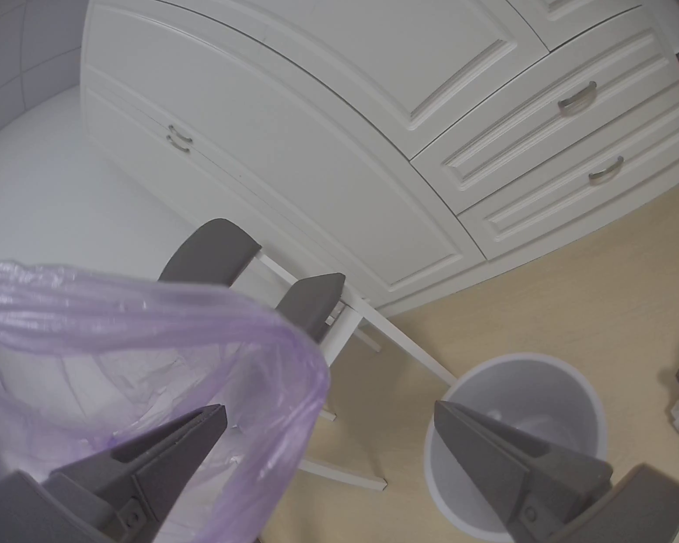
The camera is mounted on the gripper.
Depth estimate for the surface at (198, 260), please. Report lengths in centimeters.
62.5

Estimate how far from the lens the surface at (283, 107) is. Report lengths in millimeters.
485

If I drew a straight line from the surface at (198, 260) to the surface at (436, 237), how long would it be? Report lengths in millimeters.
709

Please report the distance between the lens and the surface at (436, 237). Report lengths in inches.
24.4

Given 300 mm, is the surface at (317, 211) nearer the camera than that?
no

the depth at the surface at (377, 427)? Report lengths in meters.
0.603

